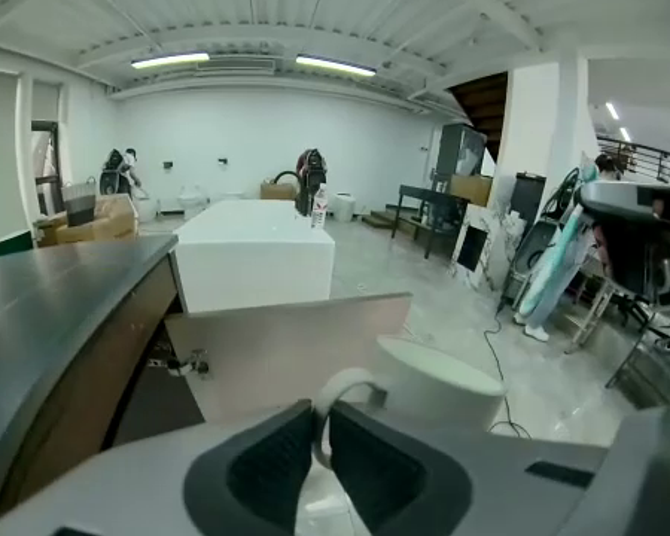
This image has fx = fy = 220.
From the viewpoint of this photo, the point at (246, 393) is 31 cm away.
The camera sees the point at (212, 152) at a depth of 378 cm.
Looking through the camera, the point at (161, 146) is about 341 cm away.
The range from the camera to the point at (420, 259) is 278 cm.
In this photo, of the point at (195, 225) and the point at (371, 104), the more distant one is the point at (371, 104).
